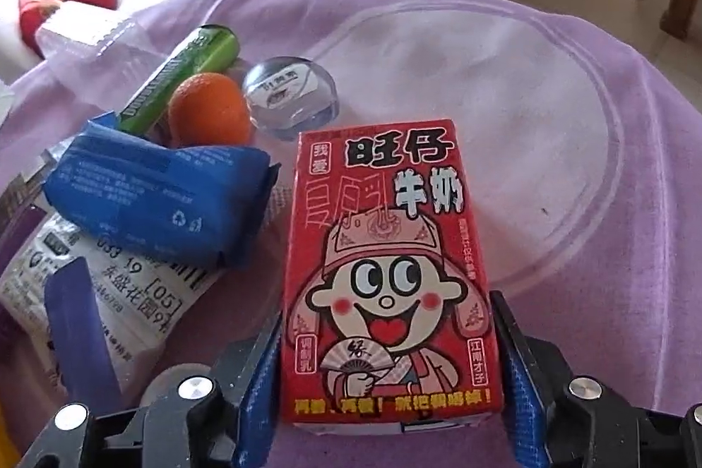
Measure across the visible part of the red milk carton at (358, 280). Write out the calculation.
Real size ≈ 4.6 cm
Endpoints: (285, 286), (483, 270)
Size in the image = √((483 − 285)² + (286 − 270)²) = 199 px
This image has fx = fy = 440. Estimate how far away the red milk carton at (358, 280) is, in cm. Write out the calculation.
Depth = focal length × real size ÷ size in the image = 440 × 4.6 ÷ 199 = 10.2 cm
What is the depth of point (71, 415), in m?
0.060
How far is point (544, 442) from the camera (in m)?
0.067
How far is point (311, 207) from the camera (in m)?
0.112
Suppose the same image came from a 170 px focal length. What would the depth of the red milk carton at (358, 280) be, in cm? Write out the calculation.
Depth = focal length × real size ÷ size in the image = 170 × 4.6 ÷ 199 = 3.9 cm
